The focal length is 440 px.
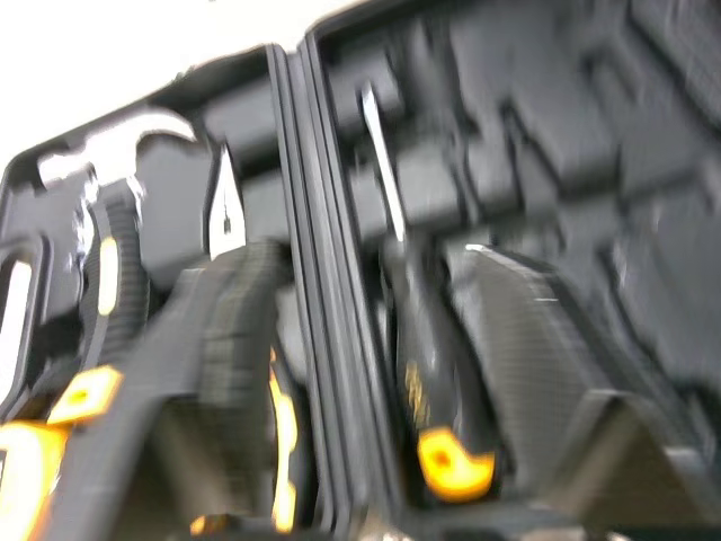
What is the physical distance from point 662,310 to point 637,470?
9.5cm

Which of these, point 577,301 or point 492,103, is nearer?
point 577,301

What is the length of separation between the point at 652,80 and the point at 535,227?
2.99 inches

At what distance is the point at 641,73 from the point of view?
0.563ft

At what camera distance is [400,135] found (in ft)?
0.619

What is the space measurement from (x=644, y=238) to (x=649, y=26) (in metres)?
0.094

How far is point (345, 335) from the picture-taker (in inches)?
5.89

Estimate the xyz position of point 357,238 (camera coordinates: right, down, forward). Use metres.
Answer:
(-0.001, -0.012, 0.164)

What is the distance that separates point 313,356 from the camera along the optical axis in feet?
0.489

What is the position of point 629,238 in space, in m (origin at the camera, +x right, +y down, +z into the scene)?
(0.092, -0.011, 0.150)

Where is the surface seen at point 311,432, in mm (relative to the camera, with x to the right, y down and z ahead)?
(-16, 54, 146)

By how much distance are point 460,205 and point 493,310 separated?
3.31 inches

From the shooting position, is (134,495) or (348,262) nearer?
(134,495)

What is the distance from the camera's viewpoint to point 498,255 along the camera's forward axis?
0.093 meters

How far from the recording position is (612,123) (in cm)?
16.6

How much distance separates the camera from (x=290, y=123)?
0.186m

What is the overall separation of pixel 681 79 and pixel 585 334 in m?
0.155

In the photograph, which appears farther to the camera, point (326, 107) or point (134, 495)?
point (326, 107)

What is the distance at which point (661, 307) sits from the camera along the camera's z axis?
0.136m

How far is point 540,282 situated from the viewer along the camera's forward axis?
0.075 m

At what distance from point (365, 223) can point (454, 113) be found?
6.4cm
